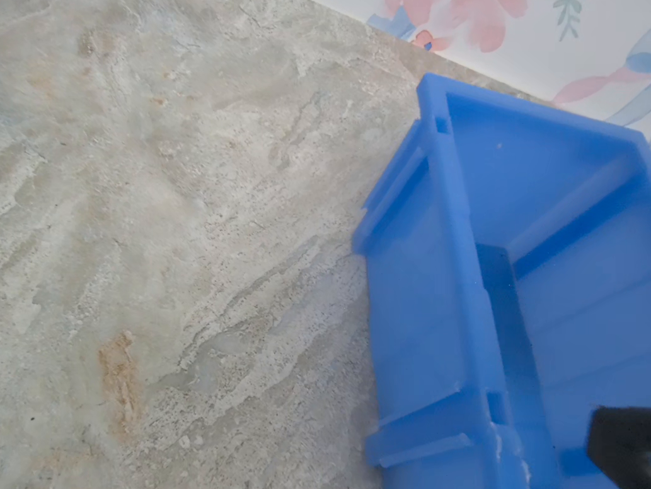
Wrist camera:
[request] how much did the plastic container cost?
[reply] i can't tell its price from the photo.
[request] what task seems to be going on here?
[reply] it may be putting something into the blue bin or taking something out, but the photo doesn't make it clear.
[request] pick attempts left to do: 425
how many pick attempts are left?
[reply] 425 pick attempts
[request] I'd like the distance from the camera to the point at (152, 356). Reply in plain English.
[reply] I'd estimate 22.7 cm.
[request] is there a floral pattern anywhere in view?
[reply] yes, there is
